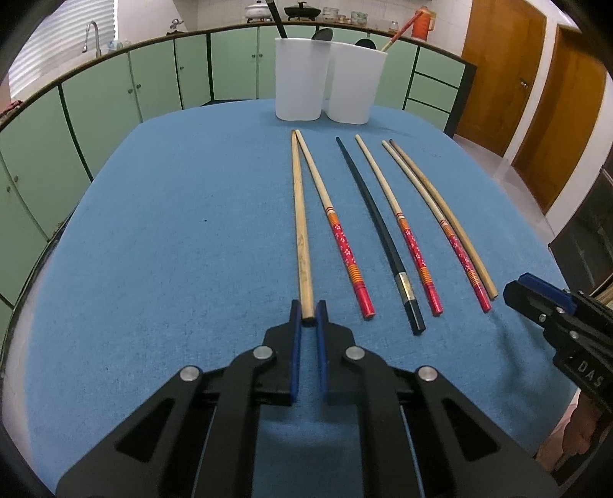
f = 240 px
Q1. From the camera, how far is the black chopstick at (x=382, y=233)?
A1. 16.8 cm.

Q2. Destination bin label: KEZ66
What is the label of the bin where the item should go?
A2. The item should go in the bin labelled KEZ66.

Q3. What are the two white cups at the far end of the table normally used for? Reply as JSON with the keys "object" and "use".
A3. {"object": "white cups", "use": "holding drinks"}

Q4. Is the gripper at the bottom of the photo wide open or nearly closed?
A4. Nearly closed

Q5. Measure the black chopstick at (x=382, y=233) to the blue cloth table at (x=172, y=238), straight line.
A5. 15.7 cm.

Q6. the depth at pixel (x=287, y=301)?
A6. 13.4 cm.

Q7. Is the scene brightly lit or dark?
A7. Brightly lit

